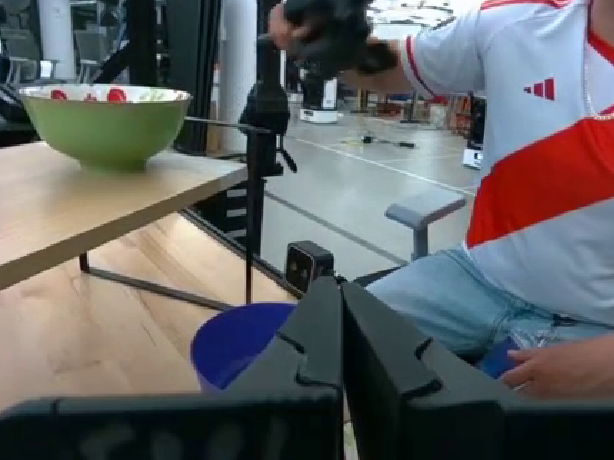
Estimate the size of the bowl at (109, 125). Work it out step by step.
Real span ~ 10.4 cm
Edge pixels: (33, 123), (178, 131)
Apparent span = sqrt((178 - 33)**2 + (131 - 123)**2) = 145 px
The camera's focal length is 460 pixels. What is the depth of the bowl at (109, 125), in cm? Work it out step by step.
Depth = focal length * real span / apparent span = 460 * 10.4 / 145 = 33.0 cm
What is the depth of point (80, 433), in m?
0.035
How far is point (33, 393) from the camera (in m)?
0.352
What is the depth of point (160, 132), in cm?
35.3
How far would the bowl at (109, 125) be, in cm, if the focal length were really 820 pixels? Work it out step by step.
Depth = focal length * real span / apparent span = 820 * 10.4 / 145 = 58.8 cm
